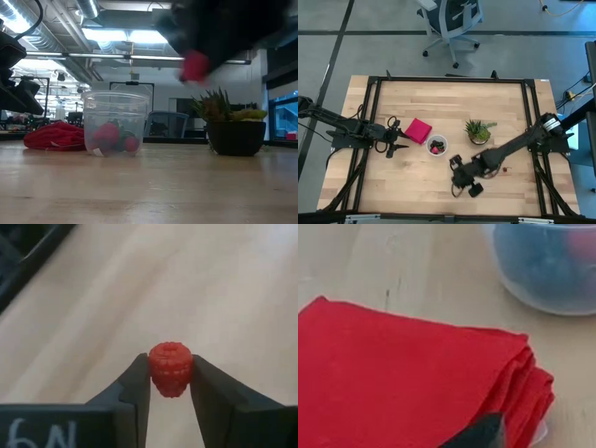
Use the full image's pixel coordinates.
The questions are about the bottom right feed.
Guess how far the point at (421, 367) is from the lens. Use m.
0.161 metres
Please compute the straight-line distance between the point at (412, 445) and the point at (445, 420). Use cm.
1.2 centimetres
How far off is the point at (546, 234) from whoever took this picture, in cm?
17.8 centimetres
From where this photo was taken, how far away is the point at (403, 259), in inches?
10.6 inches
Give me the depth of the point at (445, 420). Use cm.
14.2 centimetres
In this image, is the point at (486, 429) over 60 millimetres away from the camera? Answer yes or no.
Yes
